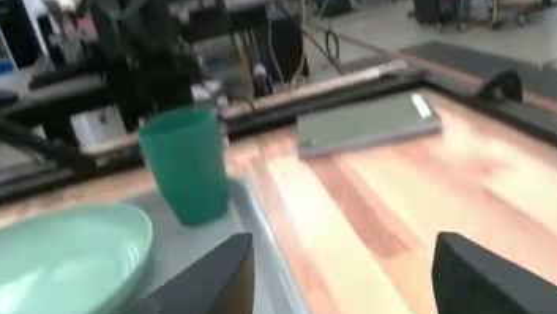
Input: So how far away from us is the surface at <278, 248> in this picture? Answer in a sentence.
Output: The distance between the lens and the surface at <278, 248> is 41.1cm.
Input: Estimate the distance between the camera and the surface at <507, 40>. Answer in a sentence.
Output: The camera is separated from the surface at <507, 40> by 407.3cm.
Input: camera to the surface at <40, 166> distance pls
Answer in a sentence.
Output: The camera depth at the surface at <40, 166> is 77.9cm.
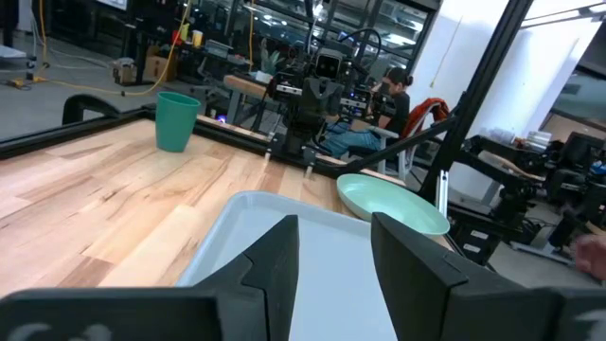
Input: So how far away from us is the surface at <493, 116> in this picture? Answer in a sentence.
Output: The distance between the lens and the surface at <493, 116> is 416.3cm.
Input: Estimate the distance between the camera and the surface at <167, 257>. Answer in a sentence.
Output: The camera is separated from the surface at <167, 257> by 34.2cm.
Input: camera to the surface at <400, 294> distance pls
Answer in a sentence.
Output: The camera depth at the surface at <400, 294> is 8.1cm.
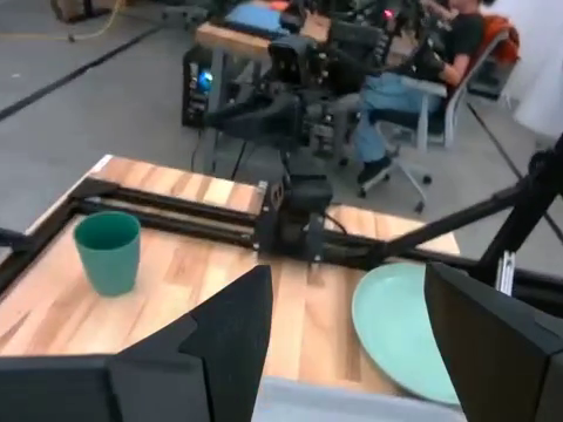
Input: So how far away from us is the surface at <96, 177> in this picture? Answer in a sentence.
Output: The distance between the lens and the surface at <96, 177> is 76.1cm.
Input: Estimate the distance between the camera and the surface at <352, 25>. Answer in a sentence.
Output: The camera is separated from the surface at <352, 25> by 44.4cm.
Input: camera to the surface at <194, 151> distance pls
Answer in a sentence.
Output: The camera depth at the surface at <194, 151> is 271.2cm.
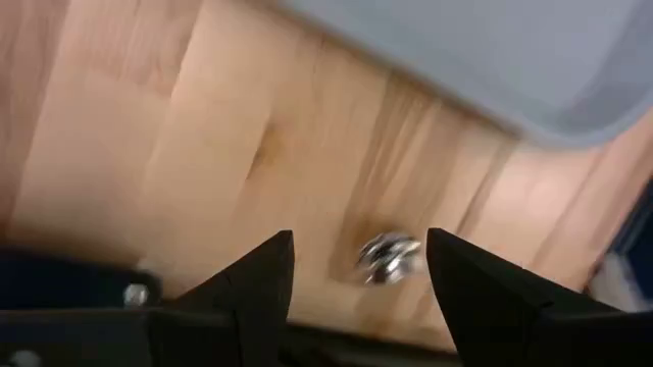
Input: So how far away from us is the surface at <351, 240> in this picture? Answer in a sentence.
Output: The distance between the lens and the surface at <351, 240> is 20.5cm.
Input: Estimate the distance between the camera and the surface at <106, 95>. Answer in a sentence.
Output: The camera is separated from the surface at <106, 95> by 14.7cm.
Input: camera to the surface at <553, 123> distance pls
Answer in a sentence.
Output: The camera depth at the surface at <553, 123> is 20.7cm.
